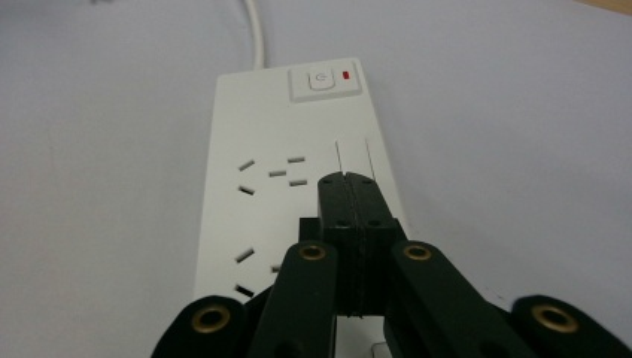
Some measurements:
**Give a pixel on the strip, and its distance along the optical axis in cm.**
(246, 127), 16.4 cm

